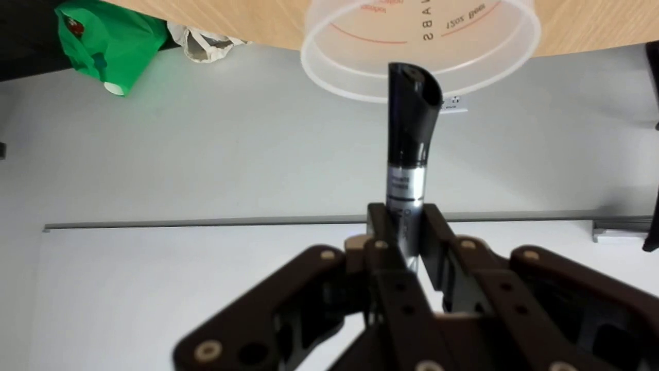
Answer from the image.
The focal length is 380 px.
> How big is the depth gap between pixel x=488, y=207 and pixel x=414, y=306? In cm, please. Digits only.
110.4
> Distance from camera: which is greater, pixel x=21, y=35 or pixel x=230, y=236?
pixel x=21, y=35
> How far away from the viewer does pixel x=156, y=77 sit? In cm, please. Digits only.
164.9
